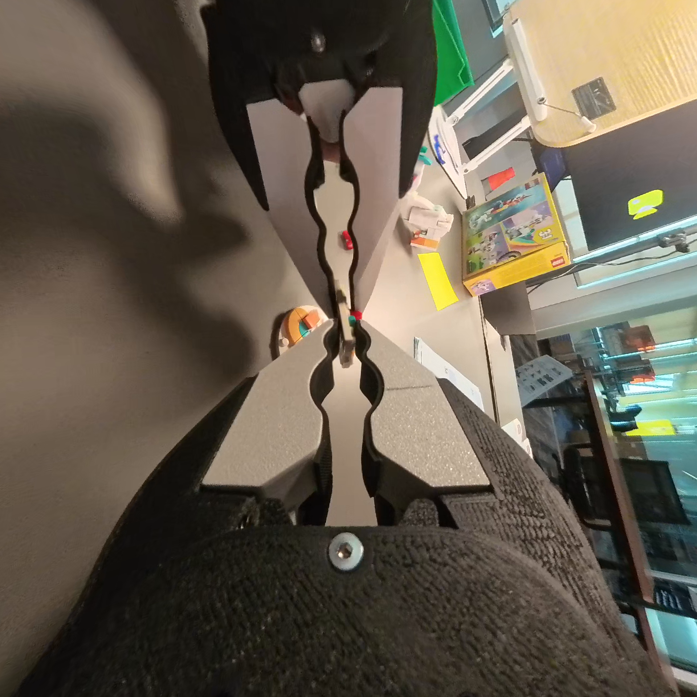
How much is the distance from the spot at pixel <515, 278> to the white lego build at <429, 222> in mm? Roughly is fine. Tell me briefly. approx 216 mm
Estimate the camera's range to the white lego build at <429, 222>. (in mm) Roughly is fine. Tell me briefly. It's 338 mm away.
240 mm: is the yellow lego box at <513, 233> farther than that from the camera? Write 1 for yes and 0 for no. 1
